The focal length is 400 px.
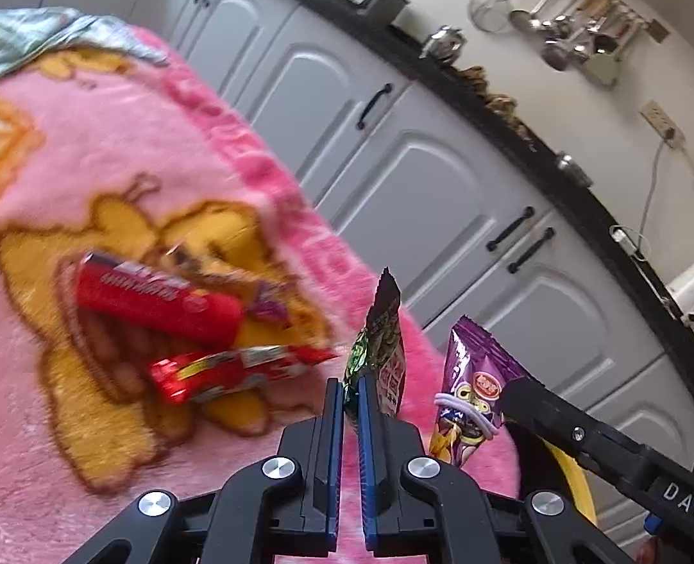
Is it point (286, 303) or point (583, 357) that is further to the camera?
point (583, 357)

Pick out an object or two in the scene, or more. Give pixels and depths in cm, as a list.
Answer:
- green wrapper (378, 349): 13.7 cm

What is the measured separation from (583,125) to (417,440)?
1314mm

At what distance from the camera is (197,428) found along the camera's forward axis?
0.575 feet

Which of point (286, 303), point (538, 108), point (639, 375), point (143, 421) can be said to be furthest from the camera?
point (538, 108)

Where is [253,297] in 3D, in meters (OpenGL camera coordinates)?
(-0.058, -0.009, -0.241)

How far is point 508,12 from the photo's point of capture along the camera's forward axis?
101.6 cm

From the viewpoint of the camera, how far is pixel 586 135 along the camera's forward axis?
103.2 cm

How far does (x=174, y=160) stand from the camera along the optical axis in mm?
306

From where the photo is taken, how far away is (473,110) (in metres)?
0.700

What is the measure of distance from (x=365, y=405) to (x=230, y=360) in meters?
0.114

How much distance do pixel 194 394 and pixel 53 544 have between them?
0.101m

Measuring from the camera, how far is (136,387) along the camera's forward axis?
0.554 feet

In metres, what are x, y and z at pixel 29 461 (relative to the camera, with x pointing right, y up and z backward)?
(-0.132, -0.073, -0.111)

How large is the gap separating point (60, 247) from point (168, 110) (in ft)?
0.763

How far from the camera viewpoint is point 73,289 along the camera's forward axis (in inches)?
6.99

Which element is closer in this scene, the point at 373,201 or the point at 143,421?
the point at 143,421

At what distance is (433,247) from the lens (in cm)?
83.7
